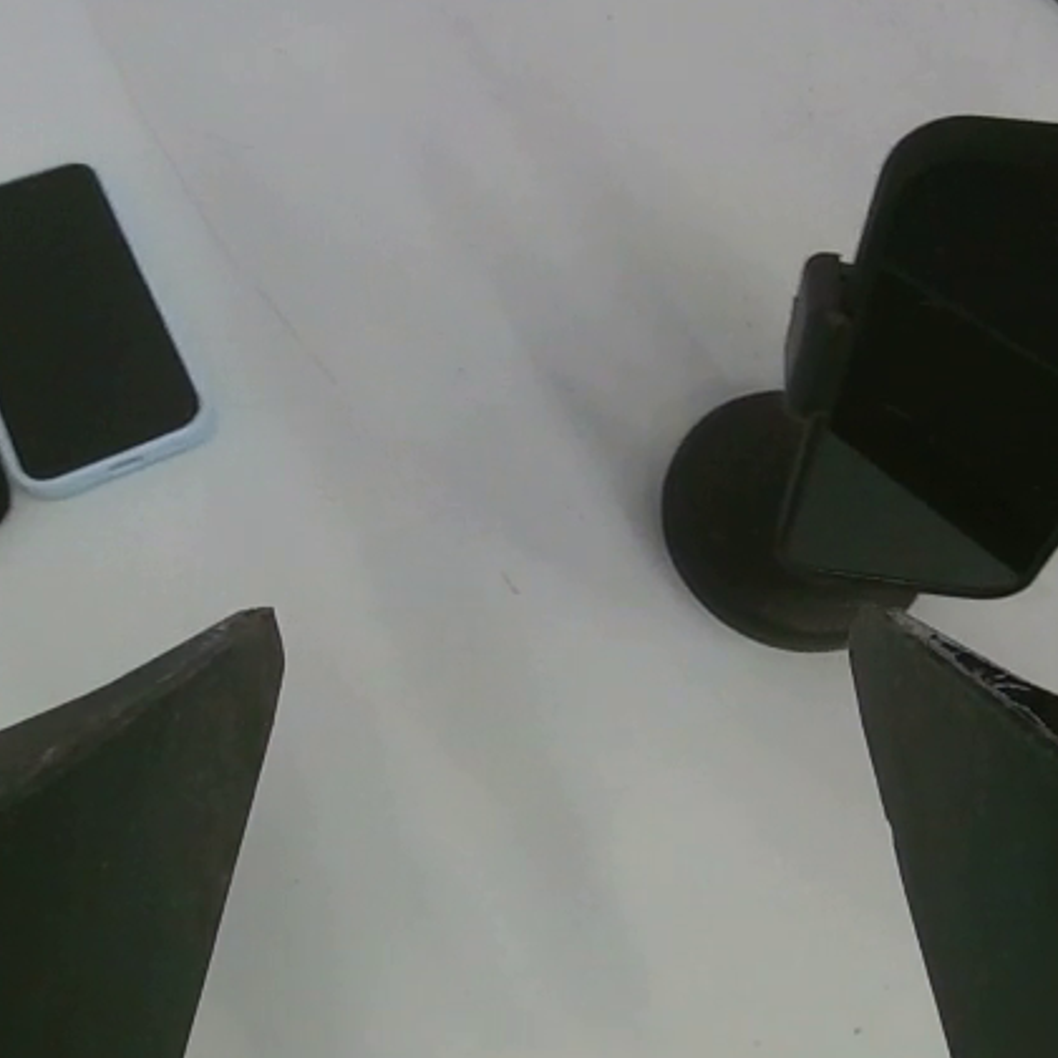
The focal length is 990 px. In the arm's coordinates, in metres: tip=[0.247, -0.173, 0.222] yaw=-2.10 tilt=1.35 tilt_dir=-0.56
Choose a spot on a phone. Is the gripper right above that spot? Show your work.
Phone: at (89, 391)
Going straight down, the gripper lands at: (488, 820)
Offset right in the picture ≈ -0.159 m
Offset up in the picture ≈ 0.154 m
Picture right, in the arm's axes = (cos(yaw), sin(yaw)) = (cos(-2.10), sin(-2.10)) = (-0.505, -0.863)
Picture up, in the arm's axes = (-sin(yaw), cos(yaw)) = (0.863, -0.505)
Move = offset right × picture right + offset up × picture up = -0.159 × (-0.505, -0.863) + 0.154 × (0.863, -0.505) = (0.213, 0.059) m
Target = tip + move = (0.247, -0.173) + (0.213, 0.059) = (0.460, -0.114) m
Length of the move = √(0.213² + 0.059²) = 0.221 m
Lined up (within 0.02 m)? 0.221 ≥ 0.02, so no
